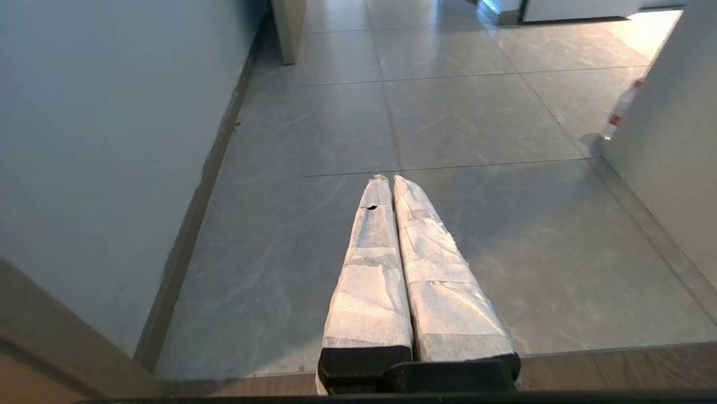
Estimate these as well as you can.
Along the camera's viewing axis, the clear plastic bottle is 1131 millimeters out.
